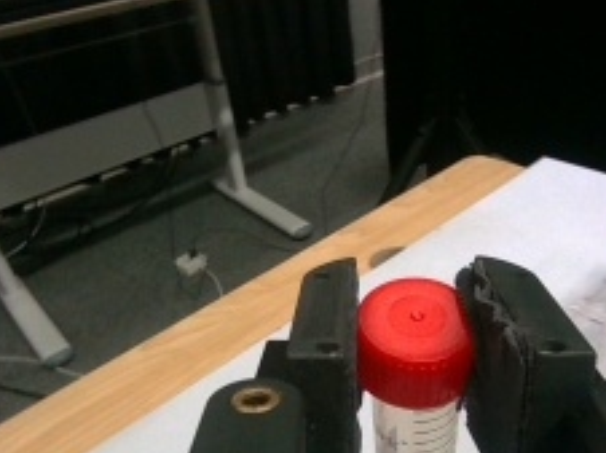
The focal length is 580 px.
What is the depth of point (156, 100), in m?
1.668
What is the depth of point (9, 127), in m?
1.681
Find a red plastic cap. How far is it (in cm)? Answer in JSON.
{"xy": [416, 341], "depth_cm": 8.3}
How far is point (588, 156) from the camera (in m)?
1.281
